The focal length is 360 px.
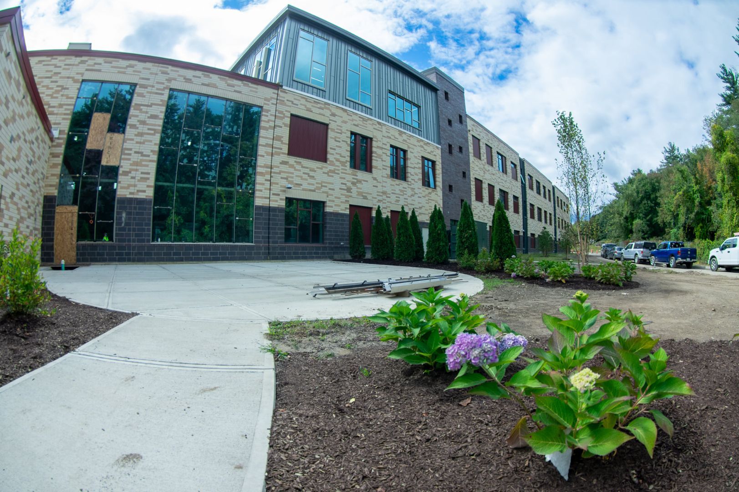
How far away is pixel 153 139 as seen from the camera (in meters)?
15.0

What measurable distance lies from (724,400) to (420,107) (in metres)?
26.2

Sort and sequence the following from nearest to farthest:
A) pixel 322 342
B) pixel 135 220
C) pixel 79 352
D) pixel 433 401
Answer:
pixel 433 401, pixel 79 352, pixel 322 342, pixel 135 220

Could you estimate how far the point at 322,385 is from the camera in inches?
115

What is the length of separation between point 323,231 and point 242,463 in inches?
697

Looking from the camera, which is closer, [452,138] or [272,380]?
[272,380]

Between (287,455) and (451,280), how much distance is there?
8.34 m

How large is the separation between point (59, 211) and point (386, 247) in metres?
14.2

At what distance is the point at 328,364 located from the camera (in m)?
3.36

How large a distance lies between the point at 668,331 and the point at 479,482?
13.5 feet

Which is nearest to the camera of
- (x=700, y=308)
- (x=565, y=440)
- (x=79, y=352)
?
(x=565, y=440)

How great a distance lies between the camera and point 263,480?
176cm

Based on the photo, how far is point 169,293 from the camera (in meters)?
6.82

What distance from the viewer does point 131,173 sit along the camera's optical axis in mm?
14625

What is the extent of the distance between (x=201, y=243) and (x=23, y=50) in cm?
824

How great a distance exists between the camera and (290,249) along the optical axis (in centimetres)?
1802

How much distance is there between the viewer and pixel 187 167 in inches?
611

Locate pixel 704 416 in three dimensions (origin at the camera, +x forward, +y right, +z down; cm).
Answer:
(197, 184, 94)

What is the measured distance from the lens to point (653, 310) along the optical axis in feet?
19.8

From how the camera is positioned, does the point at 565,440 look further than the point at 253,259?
No

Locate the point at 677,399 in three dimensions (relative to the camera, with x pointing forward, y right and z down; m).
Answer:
(2.13, 1.83, 0.91)

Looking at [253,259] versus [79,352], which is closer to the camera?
[79,352]

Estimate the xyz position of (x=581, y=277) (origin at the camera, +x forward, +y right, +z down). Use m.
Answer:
(10.61, 6.26, 0.94)
